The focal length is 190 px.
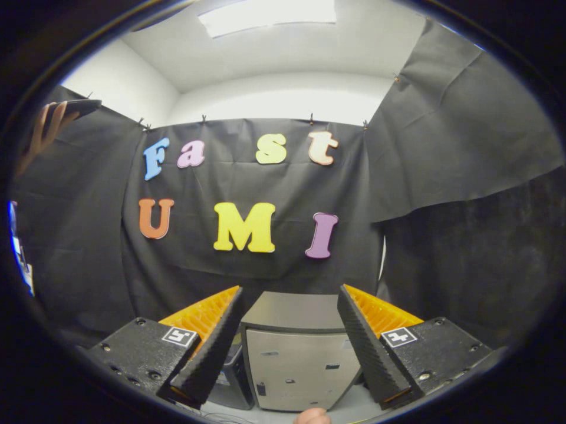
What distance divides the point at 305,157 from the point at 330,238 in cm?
57.7

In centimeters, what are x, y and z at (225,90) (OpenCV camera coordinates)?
(-63.4, -146.7, 153.2)

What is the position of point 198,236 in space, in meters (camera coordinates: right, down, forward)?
(-0.518, 0.169, 1.078)

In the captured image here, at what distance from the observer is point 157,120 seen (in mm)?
1483

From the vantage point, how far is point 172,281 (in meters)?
1.060

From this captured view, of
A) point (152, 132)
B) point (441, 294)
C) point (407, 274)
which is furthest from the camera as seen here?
point (152, 132)

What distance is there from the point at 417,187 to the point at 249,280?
1011 millimetres

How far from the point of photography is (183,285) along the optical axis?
1.056m

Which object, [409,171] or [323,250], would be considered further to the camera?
[323,250]

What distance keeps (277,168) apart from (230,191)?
1.048 ft

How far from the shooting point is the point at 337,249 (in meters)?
1.035

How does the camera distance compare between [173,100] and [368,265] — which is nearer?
[368,265]

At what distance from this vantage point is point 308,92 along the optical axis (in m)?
1.367

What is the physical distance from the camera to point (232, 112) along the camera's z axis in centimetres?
140.2

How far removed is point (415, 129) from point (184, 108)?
2.127 metres

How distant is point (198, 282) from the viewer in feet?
3.454

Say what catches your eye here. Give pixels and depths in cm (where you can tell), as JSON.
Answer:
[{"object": "dark flat phone", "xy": [81, 108]}, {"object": "bright light panel", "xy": [266, 15]}, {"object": "washing machine", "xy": [298, 353], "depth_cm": 40.6}, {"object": "floor", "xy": [354, 406]}]

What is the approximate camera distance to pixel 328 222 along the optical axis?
1046mm
